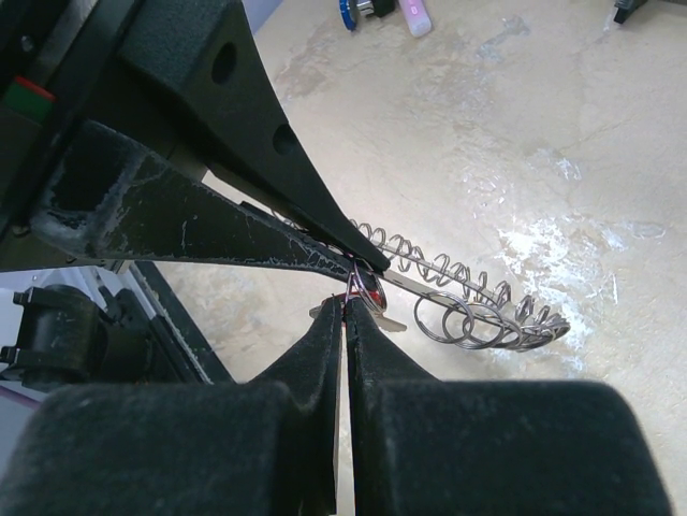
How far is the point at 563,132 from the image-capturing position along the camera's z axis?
364 millimetres

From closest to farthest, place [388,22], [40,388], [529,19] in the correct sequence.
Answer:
[40,388]
[529,19]
[388,22]

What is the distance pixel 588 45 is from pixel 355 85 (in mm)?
239

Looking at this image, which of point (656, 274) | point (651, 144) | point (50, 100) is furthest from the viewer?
point (651, 144)

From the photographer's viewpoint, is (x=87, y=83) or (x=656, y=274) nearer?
(x=87, y=83)

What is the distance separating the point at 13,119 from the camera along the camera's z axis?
0.062 meters

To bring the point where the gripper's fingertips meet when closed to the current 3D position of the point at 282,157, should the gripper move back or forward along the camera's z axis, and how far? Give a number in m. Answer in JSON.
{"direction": "back", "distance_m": 0.038}

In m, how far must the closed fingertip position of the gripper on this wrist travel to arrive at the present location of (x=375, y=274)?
0.022

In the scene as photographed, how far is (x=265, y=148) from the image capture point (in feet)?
0.342

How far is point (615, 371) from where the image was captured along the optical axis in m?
0.288

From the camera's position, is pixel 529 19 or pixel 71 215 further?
pixel 529 19

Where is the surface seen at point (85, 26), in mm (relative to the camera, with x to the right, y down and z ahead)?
(-43, -38, 67)

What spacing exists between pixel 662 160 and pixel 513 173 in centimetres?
10.9

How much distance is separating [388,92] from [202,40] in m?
0.429

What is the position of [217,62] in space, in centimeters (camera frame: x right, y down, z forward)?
(-2.5, -3.8, 7.8)

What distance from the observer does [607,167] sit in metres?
0.338

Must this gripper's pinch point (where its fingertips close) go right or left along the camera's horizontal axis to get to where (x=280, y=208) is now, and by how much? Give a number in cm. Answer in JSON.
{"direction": "left", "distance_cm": 2.0}

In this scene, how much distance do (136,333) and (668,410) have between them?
1.589ft

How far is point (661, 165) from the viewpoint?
32.1cm

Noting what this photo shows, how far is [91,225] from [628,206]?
36.2 cm

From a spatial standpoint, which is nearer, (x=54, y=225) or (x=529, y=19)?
(x=54, y=225)

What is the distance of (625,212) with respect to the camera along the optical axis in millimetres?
320

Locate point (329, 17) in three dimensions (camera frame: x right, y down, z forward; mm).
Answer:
(-29, -327, 557)

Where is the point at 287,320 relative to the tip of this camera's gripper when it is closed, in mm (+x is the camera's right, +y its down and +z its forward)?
(-62, 41, 269)

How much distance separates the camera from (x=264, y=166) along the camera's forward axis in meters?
0.107

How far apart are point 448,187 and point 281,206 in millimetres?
297

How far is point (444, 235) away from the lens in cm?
37.8
